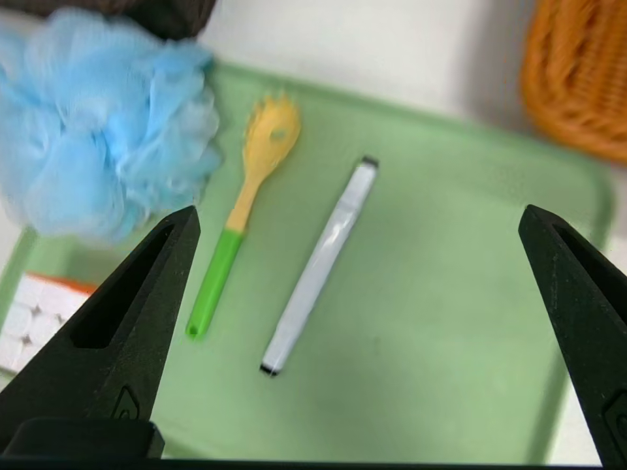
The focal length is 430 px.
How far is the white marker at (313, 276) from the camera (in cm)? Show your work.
True span ≈ 16.4 cm
Edges: (267, 373), (371, 159)
Span in pixels = √((371 − 267)² + (373 − 159)²) = 238 px
Depth = focal length × true span ÷ span in pixels = 430 × 16.4 ÷ 238 = 29.6 cm
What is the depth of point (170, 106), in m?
0.246
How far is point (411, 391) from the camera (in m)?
0.268
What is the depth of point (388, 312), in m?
0.281
